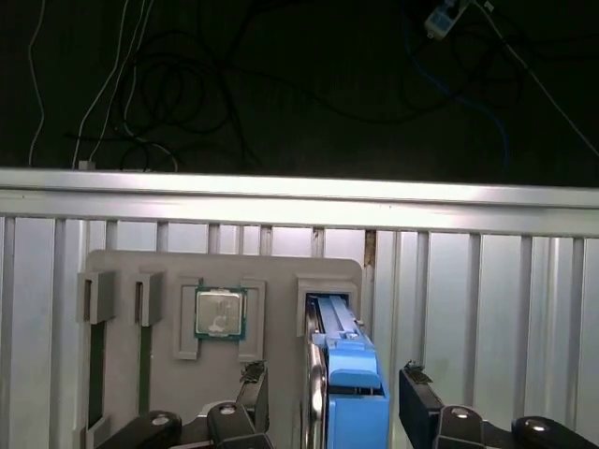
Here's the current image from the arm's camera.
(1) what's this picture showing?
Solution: a robot gripper reaching over a ribbed metal surface toward a grey fixture that holds a square chip and a blue part.
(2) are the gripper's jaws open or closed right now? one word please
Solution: open
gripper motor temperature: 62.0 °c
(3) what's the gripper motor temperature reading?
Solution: the gripper motor is at 62.0 °c.
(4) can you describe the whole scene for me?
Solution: a grey fixture sits on a silvery ribbed metal surface, holding a small square chip and a blue part in a slot. black gripper fingers come in from the bottom edge. beyond the metal edge it's dark, with loose cables lying around.
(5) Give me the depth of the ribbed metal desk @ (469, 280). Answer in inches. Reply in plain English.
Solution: The ribbed metal desk @ (469, 280) sits about 11.1 inches away.
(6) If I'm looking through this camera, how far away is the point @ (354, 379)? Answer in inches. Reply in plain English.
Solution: Around 4.8 inches.
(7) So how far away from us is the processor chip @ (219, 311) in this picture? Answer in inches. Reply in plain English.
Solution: The camera is 10.3 inches from the processor chip @ (219, 311).
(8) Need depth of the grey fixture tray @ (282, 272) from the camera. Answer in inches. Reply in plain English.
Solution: The depth is 10.8 inches.
